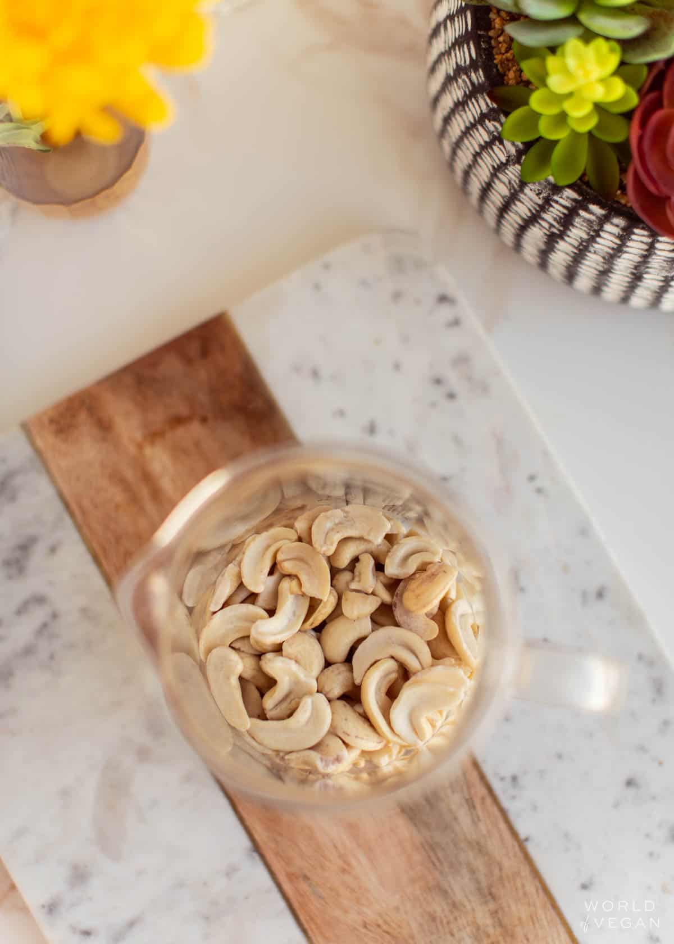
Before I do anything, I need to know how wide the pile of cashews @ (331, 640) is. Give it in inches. About 3.8 in, judging by the image.
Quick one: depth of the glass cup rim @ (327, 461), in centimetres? Around 42.1 cm.
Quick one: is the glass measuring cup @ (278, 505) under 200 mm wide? yes
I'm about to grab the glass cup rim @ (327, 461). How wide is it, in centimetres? Maybe 11.4 cm.
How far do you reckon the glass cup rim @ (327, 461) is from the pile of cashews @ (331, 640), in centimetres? Looks like 5.6 cm.
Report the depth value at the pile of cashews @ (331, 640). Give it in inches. Estimated at 16.2 in.
